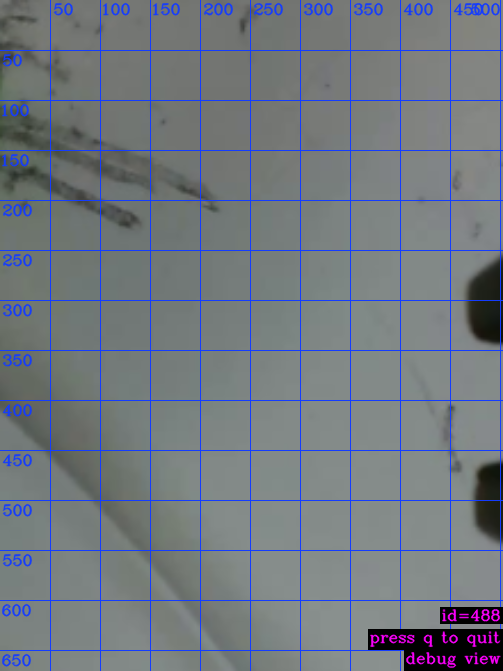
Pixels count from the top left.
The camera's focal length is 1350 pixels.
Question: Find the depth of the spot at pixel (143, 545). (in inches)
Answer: The camera sees the spot at pixel (143, 545) at a depth of 13.3 inches.

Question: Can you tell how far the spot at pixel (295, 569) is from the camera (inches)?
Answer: The estimated depth of the spot at pixel (295, 569) from the camera is 12.9 inches.

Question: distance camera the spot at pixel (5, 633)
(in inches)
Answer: In this image, the depth of the spot at pixel (5, 633) is roughly 13.4 inches.

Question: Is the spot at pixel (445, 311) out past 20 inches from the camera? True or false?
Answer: False.

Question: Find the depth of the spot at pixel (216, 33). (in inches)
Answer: The spot at pixel (216, 33) lies at roughly 14.0 inches from the camera.

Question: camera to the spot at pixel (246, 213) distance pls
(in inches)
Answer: Measured from the camera, the spot at pixel (246, 213) is 13.6 inches away.

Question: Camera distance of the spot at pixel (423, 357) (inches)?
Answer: The z-distance from the camera to the spot at pixel (423, 357) is 12.9 inches.

